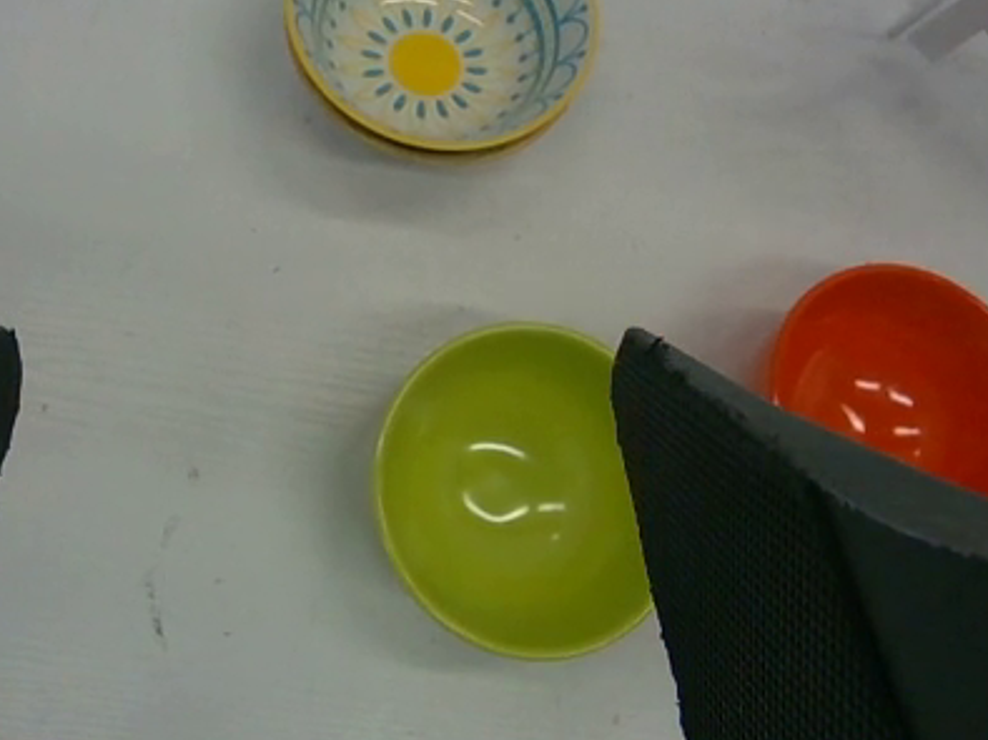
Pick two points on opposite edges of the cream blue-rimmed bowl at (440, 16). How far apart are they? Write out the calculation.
Physical size ~ 12.0 cm
Opposite edges: (287, 13), (595, 13)
Size in pixels = 595 - 287 = 308 px
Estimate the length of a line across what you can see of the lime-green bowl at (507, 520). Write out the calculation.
Physical size ~ 11.0 cm
Opposite edges: (477, 331), (531, 658)
Size in pixels = sqrt((531 - 477)**2 + (658 - 331)**2) = 331 px
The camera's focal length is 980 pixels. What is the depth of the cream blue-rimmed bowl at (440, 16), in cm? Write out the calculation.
Distance from the camera = focal length * physical size / size in pixels = 980 * 12.0 / 308 = 38.2 cm
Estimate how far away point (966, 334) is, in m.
0.378
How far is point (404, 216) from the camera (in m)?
0.414
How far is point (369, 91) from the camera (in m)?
0.403
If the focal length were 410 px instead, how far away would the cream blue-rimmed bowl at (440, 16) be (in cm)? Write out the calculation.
Distance from the camera = focal length * physical size / size in pixels = 410 * 12.0 / 308 = 16.0 cm
